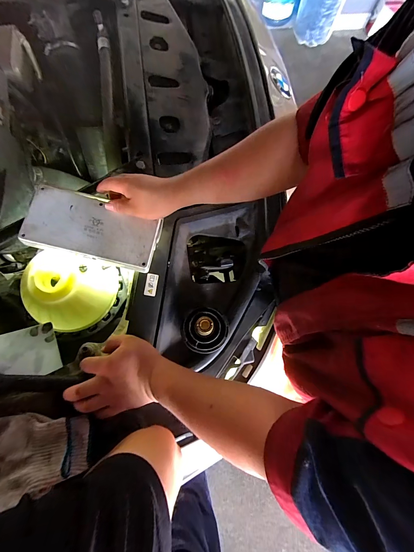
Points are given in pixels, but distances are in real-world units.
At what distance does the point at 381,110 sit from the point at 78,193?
434 millimetres

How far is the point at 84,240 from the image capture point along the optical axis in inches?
16.83

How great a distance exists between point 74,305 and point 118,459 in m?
0.296

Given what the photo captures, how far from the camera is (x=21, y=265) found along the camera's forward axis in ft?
2.586

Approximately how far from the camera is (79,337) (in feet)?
1.667

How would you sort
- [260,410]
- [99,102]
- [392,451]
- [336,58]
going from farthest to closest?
[336,58], [99,102], [260,410], [392,451]

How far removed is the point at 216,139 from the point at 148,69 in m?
0.222

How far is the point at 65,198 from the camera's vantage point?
43.5cm

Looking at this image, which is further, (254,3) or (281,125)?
(254,3)

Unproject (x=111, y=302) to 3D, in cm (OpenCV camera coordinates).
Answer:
(-19.4, 5.4, 52.7)

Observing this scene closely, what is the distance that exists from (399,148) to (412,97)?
1.44 inches

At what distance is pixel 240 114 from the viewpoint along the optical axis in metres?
0.625

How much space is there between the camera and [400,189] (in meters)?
0.193

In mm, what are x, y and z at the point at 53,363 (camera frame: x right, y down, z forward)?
(-272, 156, 457)

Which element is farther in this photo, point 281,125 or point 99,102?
point 99,102

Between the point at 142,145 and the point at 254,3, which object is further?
the point at 254,3

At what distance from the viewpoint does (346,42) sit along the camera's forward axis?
1.755 meters

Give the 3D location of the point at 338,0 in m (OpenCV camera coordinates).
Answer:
(0.799, -1.675, 1.569)

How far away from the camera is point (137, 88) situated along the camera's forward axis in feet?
1.874

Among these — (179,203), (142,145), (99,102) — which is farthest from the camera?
(99,102)

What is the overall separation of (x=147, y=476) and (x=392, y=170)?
325mm

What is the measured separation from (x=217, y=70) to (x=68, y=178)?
18.47 inches

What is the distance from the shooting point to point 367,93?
0.715ft
